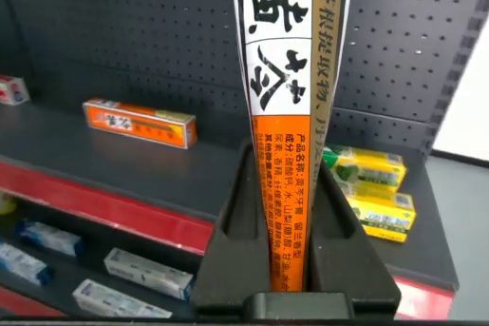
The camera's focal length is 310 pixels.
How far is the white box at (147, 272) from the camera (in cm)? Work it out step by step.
Actual size ≈ 5.3 cm
Edge pixels: (143, 285), (152, 262)
Size in the image = √((152 − 143)² + (285 − 262)²) = 25 px
Distance = focal length × actual size ÷ size in the image = 310 × 5.3 ÷ 25 = 65.7 cm
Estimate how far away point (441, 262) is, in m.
0.318
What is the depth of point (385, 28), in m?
0.452
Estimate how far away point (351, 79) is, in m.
0.503
